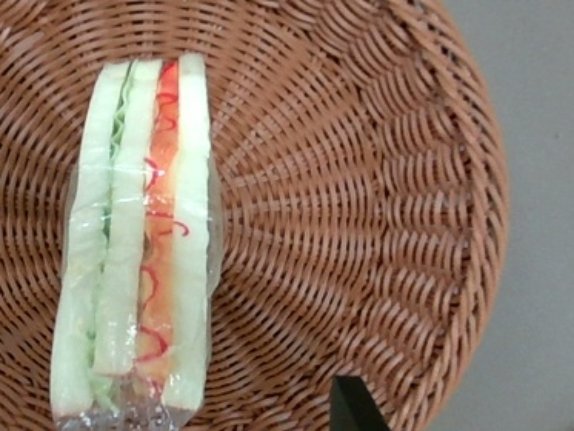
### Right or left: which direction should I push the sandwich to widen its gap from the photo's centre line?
left

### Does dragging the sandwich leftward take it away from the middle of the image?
yes

